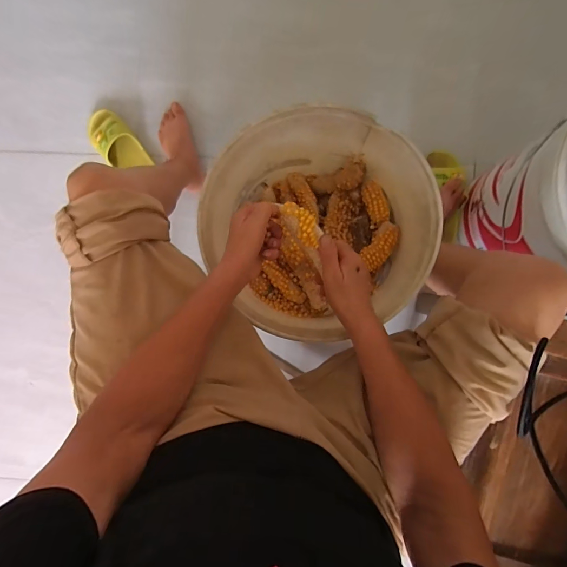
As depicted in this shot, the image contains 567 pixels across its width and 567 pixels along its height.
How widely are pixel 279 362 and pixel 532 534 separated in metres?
0.458

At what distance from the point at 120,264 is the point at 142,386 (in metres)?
0.149

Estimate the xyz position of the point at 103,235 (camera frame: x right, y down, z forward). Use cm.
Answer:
(-20.6, -5.5, 37.8)

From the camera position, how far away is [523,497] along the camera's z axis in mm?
433

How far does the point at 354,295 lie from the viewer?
373mm

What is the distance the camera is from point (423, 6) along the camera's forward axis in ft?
2.162

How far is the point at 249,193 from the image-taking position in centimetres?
61.3

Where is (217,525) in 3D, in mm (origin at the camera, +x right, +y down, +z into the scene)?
(-59, 216, 297)

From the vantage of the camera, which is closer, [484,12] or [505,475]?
[505,475]

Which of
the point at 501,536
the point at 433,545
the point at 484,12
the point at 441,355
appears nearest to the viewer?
the point at 433,545

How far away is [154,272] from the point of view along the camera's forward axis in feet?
1.276

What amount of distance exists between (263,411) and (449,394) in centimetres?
20.0

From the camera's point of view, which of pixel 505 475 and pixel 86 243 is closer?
pixel 86 243

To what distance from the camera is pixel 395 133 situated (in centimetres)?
42.1

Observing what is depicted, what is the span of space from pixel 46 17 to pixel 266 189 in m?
0.785

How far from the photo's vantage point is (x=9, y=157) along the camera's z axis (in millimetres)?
822

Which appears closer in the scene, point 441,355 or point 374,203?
point 441,355

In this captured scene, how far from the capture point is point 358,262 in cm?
38.8

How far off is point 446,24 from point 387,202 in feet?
1.477

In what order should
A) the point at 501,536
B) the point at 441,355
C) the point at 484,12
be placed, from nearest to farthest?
the point at 441,355, the point at 501,536, the point at 484,12

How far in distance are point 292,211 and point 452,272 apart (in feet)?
0.802

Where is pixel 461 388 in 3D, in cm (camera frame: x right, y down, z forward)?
(18.9, 11.1, 35.2)

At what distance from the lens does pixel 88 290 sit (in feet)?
1.233
